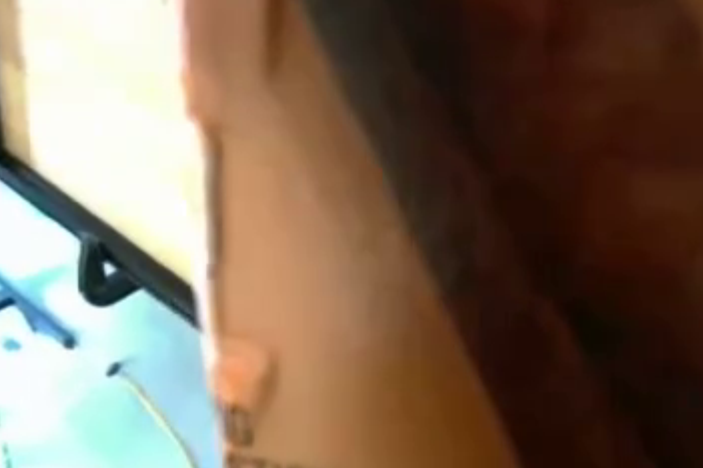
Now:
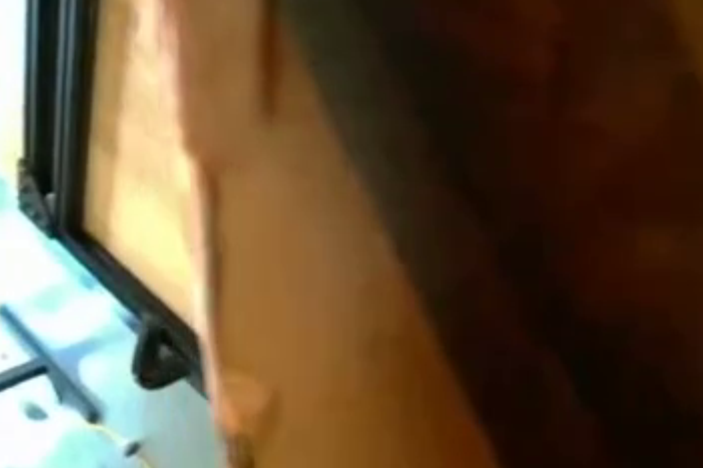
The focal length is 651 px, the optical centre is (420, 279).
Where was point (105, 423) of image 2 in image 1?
[81, 347]
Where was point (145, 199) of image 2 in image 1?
[60, 111]
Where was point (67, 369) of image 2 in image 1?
[33, 298]
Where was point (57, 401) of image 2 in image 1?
[30, 330]
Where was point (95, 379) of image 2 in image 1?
[63, 306]
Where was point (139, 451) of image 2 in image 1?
[120, 370]
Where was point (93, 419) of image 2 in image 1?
[69, 344]
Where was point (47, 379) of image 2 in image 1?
[15, 310]
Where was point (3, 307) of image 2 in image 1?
out of view
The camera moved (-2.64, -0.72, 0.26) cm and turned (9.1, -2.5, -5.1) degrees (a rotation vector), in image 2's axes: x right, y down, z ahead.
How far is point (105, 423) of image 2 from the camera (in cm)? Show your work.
Same point in image 1: (81, 347)
Lens distortion: small
With the camera's turn undone = (81, 347) rotated by (-9.1, 2.5, 5.1) degrees = (99, 422)
Disparity in x = 99 - 105 = -6 px, too small to triangulate
Depth ≈ 281.3 cm
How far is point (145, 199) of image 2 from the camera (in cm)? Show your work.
Same point in image 1: (60, 111)
Lens distortion: small
With the camera's turn undone = (60, 111) rotated by (-9.1, 2.5, 5.1) degrees = (117, 192)
Disparity in x = 117 - 145 = -28 px
Pixels from centre = 117 - 420 = -303 px
Depth = (focal length × move right - pixels from centre × move ahead) / disparity = (651 × (-2.64) - (-303) × 0.26) / (-28) = (-1718.64 - (-78.78)) / (-28) = -1639.86 / (-28) = 58.6 cm
